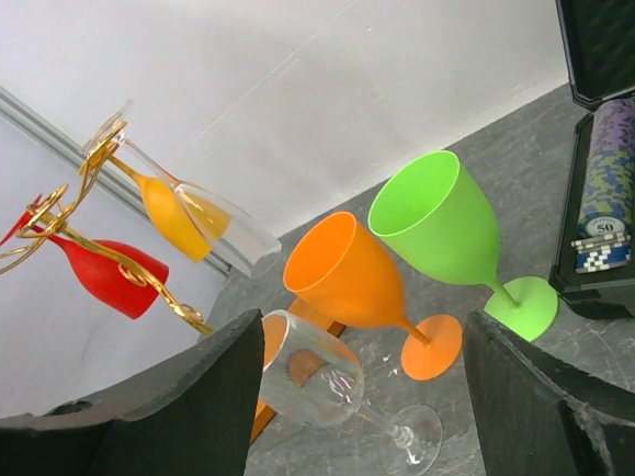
Input: Should the operator aim the camera further right or left to push the green cup at (430, 216) out of the frame sooner?
Output: left
Input: If the green cup at (430, 216) were dragged vertically to the bottom of the photo, would the bottom-right quarter contain it?
Output: yes
